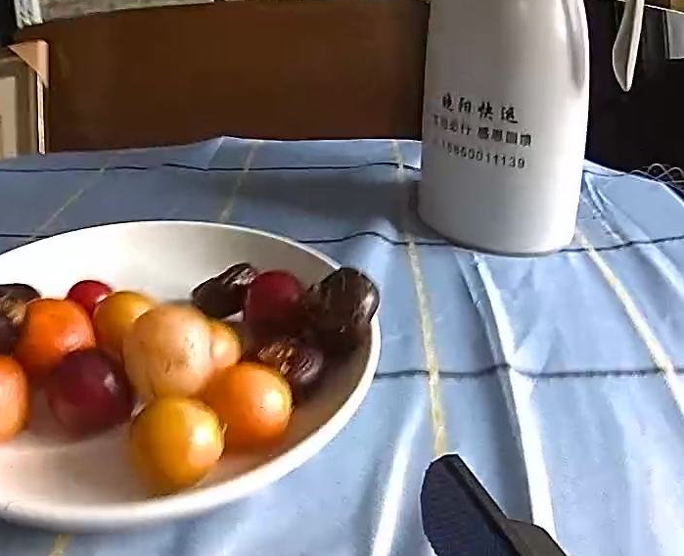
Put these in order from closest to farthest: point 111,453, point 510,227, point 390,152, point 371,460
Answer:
1. point 111,453
2. point 371,460
3. point 510,227
4. point 390,152

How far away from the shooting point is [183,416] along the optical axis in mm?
221

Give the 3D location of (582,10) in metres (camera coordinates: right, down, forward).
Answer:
(0.198, -0.201, 0.410)

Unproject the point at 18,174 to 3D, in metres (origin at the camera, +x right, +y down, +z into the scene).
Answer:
(-0.358, -0.120, 0.600)

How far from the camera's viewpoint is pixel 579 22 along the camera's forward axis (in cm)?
40.6

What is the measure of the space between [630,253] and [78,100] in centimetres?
112.7

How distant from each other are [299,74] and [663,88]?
960 millimetres

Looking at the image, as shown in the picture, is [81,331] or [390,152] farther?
[390,152]

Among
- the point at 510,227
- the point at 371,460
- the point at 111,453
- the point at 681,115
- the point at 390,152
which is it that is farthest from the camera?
the point at 681,115

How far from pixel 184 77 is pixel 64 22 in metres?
0.299

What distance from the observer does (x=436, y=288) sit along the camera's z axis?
410 millimetres

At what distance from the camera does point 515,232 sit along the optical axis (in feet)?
1.492

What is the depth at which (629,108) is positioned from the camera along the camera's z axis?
4.373 ft

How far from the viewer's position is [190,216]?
506 mm

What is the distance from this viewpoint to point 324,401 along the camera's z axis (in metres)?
0.272

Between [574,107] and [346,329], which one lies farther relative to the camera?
[574,107]

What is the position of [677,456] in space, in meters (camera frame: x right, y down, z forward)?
(0.179, 0.086, 0.267)

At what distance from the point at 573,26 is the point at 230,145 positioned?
0.413 m

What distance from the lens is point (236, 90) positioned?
119.0 cm

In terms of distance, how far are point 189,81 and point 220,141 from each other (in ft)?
1.898

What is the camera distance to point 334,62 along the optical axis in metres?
1.178

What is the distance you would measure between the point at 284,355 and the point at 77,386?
0.316 ft

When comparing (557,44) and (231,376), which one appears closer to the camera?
(231,376)
